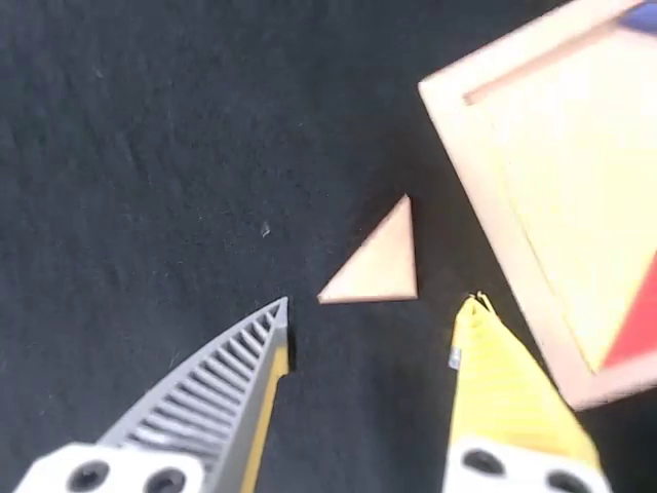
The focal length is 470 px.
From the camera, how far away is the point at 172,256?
17.8 cm

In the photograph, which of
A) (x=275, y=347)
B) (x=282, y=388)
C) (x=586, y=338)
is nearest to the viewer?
(x=275, y=347)

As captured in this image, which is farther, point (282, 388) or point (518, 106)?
point (282, 388)

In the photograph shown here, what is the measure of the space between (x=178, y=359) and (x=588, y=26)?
0.182 metres

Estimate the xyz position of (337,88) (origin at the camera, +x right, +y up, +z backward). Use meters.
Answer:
(0.007, 0.053, -0.162)

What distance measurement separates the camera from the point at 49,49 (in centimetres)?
18.2

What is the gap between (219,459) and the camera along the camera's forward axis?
0.076 m

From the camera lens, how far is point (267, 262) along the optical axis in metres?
0.171

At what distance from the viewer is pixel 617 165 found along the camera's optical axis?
0.482ft

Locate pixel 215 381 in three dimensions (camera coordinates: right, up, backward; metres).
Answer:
(-0.021, -0.028, -0.094)

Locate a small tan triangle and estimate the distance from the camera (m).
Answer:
(379, 269), 0.162 m

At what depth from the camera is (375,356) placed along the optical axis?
16.7 centimetres

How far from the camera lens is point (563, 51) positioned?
5.81 inches

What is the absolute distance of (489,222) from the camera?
6.06 inches

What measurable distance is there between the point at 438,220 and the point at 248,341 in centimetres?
8.2

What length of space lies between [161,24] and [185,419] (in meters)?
0.147
